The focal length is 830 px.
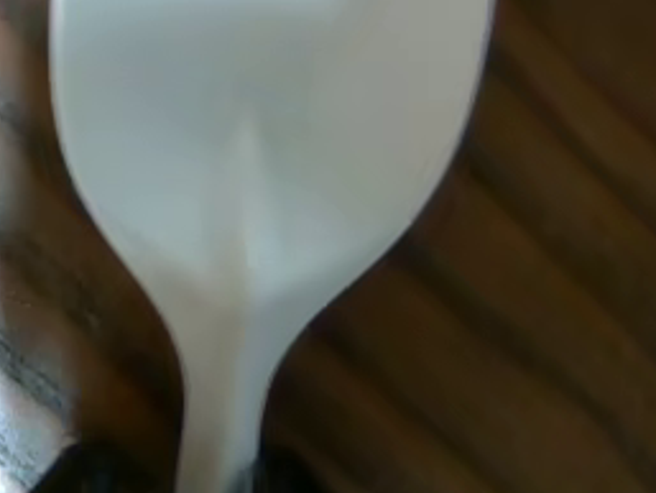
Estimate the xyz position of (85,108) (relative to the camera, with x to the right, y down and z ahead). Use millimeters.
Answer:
(-23, -13, 77)

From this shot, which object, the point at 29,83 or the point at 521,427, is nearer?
the point at 29,83

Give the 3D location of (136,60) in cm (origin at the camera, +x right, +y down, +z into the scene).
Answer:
(-1.8, -1.8, 7.6)

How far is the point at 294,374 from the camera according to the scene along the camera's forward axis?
9.7 cm

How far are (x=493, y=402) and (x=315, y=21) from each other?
50 mm

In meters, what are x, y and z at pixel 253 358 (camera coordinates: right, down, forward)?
(-0.008, 0.012, 0.091)

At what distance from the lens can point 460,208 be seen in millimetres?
94

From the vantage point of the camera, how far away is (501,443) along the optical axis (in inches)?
4.10

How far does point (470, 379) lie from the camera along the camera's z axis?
101 mm

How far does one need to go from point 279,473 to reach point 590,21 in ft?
0.183

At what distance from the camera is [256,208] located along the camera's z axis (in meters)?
0.083

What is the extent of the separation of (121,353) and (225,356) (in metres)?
0.013

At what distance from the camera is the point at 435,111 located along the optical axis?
0.083 meters

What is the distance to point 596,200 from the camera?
96mm

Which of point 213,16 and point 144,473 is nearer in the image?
point 213,16

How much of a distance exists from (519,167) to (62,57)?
0.050 meters

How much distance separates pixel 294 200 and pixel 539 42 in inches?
1.20

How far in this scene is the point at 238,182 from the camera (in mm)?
82

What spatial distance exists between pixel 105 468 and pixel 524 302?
0.167 ft

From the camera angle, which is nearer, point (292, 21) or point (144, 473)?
point (292, 21)

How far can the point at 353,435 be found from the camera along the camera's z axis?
0.101 meters
